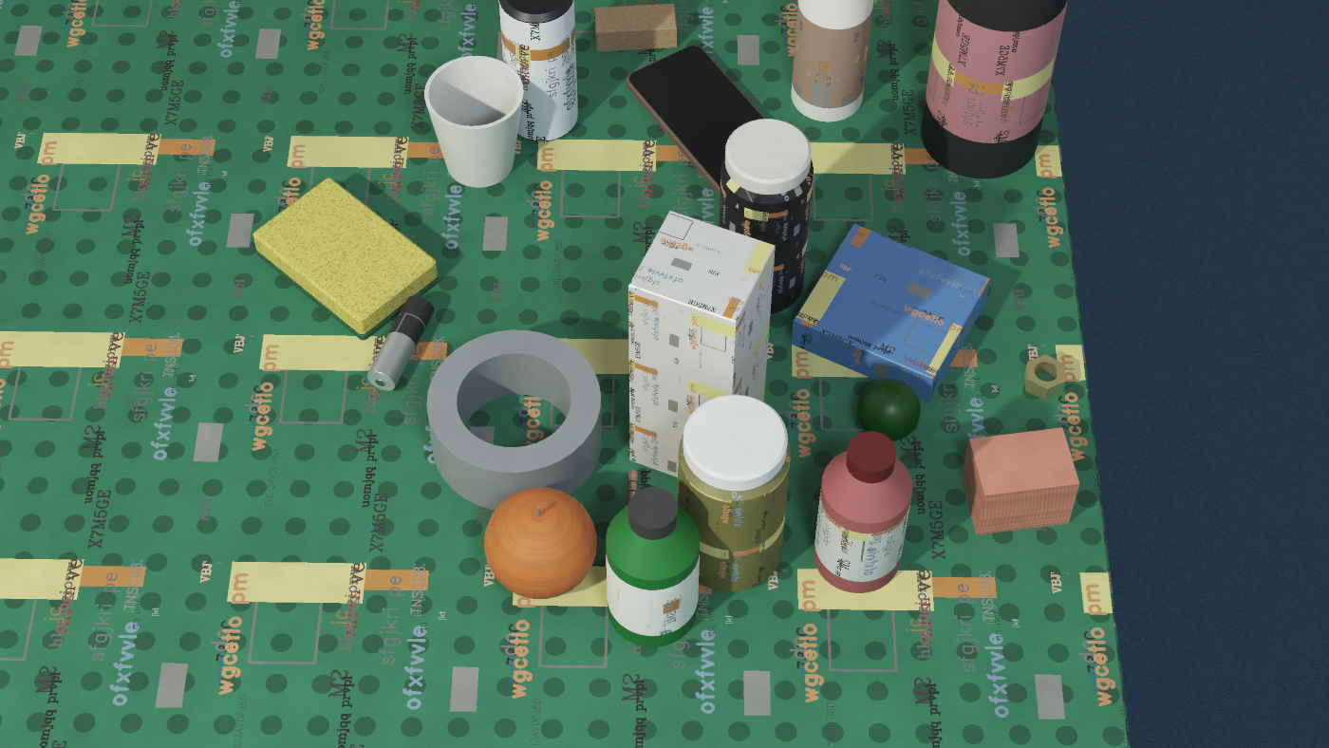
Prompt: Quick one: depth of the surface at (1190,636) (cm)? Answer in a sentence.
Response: The distance between the lens and the surface at (1190,636) is 238 cm.

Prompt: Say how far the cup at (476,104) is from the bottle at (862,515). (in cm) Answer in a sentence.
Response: A string stretched from the cup at (476,104) to the bottle at (862,515) would measure 47 cm.

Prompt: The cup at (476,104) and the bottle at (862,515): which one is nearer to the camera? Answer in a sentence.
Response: In this photo, of the cup at (476,104) and the bottle at (862,515), the one closer to the camera is the bottle.

